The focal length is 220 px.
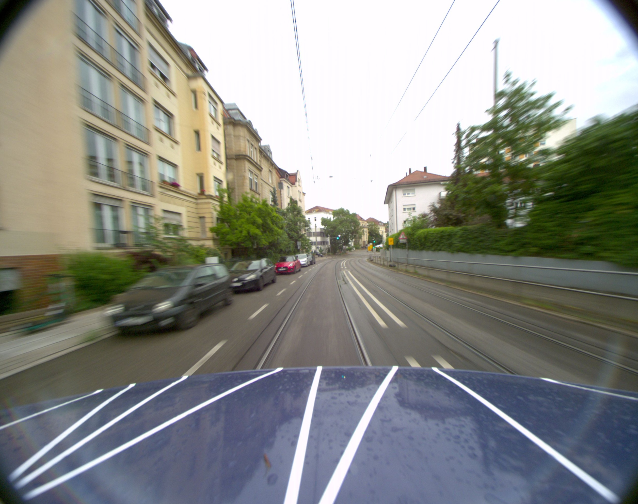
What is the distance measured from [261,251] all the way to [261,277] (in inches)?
627

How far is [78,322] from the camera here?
20.5 feet

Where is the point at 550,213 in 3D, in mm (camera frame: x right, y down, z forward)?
(8050, -1426, 7816)

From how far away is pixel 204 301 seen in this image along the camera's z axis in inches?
224

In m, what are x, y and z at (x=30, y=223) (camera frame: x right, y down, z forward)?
(-10.59, -1.14, 8.19)

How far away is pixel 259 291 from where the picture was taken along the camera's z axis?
32.2 feet

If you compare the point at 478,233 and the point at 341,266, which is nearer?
the point at 478,233

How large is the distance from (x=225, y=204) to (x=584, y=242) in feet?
72.2

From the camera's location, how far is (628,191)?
5850 mm

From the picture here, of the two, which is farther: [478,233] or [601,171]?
[478,233]

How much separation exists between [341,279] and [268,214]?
8.64 metres

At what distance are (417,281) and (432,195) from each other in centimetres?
3381

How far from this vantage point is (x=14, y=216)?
7.77 m

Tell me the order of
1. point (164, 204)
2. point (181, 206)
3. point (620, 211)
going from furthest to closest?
point (181, 206) > point (164, 204) > point (620, 211)

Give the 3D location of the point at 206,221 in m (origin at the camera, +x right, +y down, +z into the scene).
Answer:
(-9.28, -2.70, 18.34)

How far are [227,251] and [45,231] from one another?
40.6 ft

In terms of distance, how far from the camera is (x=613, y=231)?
20.1ft

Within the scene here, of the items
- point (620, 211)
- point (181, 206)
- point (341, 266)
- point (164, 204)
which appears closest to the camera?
point (620, 211)

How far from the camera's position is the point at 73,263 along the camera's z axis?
25.4ft

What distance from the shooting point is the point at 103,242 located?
9876 mm

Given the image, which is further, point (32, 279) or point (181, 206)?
point (181, 206)

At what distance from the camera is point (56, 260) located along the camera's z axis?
290 inches

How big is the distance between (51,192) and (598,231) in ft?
61.6
